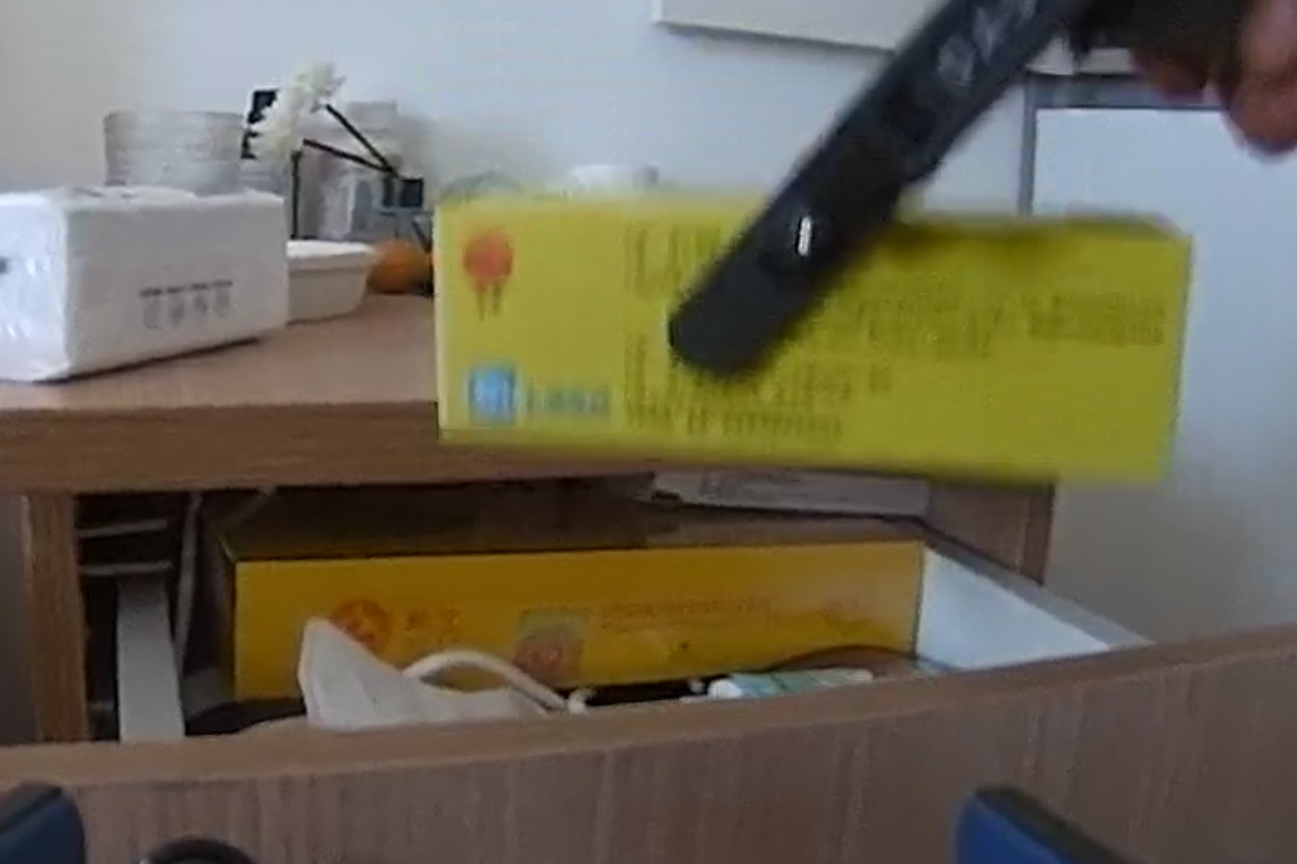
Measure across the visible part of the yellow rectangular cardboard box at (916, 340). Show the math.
True size ≈ 15.4 cm
Edge pixels: (438, 316), (1181, 354)
Size in the image = √((1181 - 438)² + (354 - 316)²) = 744 px
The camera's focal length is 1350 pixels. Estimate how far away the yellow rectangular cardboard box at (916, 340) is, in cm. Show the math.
Depth = focal length · true size / size in the image = 1350 · 15.4 / 744 = 27.9 cm
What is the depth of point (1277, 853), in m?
0.298
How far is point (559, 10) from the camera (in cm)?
83.7
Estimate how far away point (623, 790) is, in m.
0.233
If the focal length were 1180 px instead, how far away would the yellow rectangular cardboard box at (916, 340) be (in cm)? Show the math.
Depth = focal length · true size / size in the image = 1180 · 15.4 / 744 = 24.4 cm
